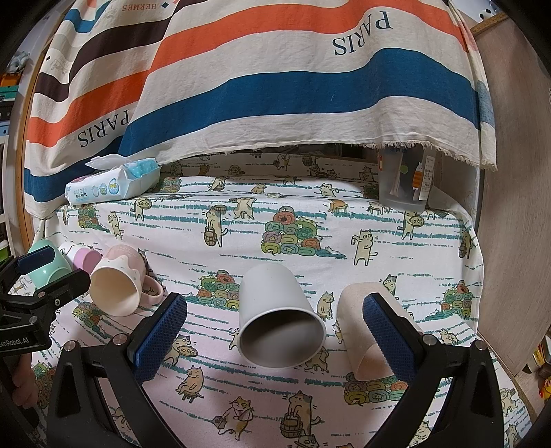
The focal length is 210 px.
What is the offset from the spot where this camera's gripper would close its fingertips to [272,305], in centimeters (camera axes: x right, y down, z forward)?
(-0.3, 2.5, 4.2)

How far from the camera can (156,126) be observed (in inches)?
11.97

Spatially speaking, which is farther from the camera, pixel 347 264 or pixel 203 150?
pixel 203 150

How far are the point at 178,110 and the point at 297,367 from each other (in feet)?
1.348

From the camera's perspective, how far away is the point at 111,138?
31.6 cm

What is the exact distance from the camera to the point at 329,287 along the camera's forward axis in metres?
0.282

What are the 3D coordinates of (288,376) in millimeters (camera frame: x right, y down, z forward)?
(13, 144, 176)

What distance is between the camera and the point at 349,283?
0.278 meters

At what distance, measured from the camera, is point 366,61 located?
189 mm

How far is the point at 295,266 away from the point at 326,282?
0.159 feet

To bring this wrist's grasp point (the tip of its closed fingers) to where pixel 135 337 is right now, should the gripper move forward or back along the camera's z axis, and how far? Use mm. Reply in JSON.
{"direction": "back", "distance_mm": 65}

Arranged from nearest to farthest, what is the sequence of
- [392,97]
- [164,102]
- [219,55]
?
1. [392,97]
2. [219,55]
3. [164,102]

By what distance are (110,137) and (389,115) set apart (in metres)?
0.497

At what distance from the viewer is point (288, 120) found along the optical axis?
25.9 cm

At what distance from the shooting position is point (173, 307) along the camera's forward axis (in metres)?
0.092

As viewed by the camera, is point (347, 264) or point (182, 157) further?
point (182, 157)

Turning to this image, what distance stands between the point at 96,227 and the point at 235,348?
0.343m

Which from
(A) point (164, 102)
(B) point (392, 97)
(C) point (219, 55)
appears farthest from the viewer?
(A) point (164, 102)

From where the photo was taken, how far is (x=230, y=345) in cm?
21.6

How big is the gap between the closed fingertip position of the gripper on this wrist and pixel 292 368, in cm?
12.0

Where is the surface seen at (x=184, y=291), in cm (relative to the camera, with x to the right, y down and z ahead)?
(-14.5, 9.4, 30.7)

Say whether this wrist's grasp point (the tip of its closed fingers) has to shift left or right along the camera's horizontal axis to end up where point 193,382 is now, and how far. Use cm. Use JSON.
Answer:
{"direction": "left", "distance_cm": 8.2}

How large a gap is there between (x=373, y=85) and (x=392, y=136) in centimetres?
7.9

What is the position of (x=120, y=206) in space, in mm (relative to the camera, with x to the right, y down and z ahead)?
(-256, -42, 280)

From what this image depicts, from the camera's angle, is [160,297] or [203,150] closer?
[160,297]

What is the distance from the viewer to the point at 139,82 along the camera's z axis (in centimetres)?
28.1

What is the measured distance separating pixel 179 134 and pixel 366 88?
30.9 centimetres
